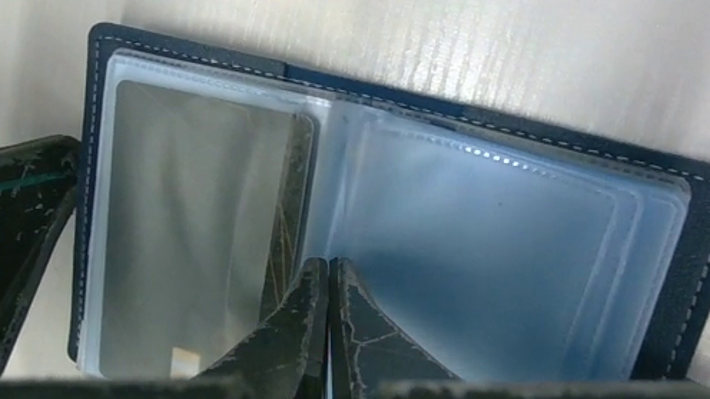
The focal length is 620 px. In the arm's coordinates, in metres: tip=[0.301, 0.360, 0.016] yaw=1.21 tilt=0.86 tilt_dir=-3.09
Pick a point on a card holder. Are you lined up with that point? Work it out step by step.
Card holder: at (533, 236)
Going straight down, the gripper lands at: (339, 263)
Gap right in the picture ≈ 0.047 m
Gap up in the picture ≈ 0.011 m
Picture right, in the arm's axes = (cos(yaw), sin(yaw)) = (cos(1.21), sin(1.21)) = (0.353, 0.936)
Picture up, in the arm's axes = (-sin(yaw), cos(yaw)) = (-0.936, 0.353)
Move = gap right × picture right + gap up × picture up = 0.047 × (0.353, 0.936) + 0.011 × (-0.936, 0.353) = (0.006, 0.048) m
Goal = tip + move = (0.301, 0.360) + (0.006, 0.048) = (0.307, 0.408) m
Distance to move = √(0.006² + 0.048²) = 0.048 m
Lined up (within 0.02 m)? 0.048 ≥ 0.02, so no
